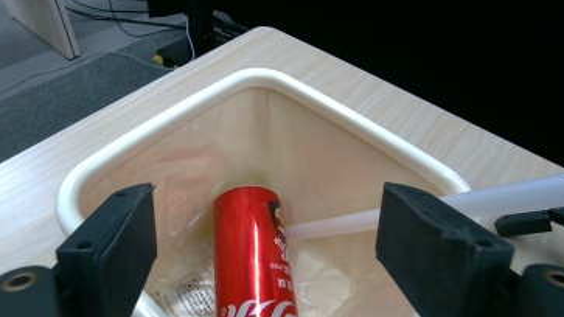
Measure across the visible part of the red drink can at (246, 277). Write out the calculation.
Physical size ≈ 5.2 cm
Edges: (214, 278), (290, 276)
Size in the image = √((290 − 214)² + (278 − 276)²) = 76 px
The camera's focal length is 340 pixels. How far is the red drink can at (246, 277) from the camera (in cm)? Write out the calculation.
Depth = focal length × physical size / size in the image = 340 × 5.2 / 76 = 23.3 cm
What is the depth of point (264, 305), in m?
0.21
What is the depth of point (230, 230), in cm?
24.4
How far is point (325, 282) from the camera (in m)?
0.28
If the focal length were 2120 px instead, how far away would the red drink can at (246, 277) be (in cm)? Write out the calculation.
Depth = focal length × physical size / size in the image = 2120 × 5.2 / 76 = 145.1 cm
